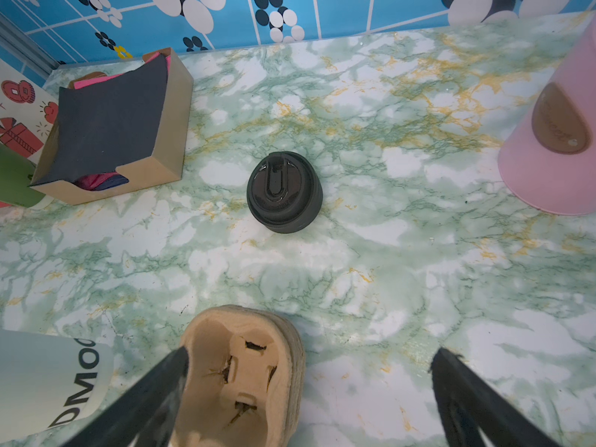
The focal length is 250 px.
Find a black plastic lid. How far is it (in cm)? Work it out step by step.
Position in the image: (284, 184)
Endpoints: (254, 169), (316, 215)
Span in pixels = √((316 − 254)² + (215 − 169)²) = 77 px
Real span ≈ 8.9 cm
Distance = focal length × real span ÷ span in pixels = 250 × 8.9 ÷ 77 = 28.9 cm
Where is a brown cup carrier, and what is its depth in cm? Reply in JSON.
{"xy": [244, 386], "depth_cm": 22.7}
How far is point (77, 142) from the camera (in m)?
0.38
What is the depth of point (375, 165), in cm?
31.7
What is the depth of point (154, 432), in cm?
8.3
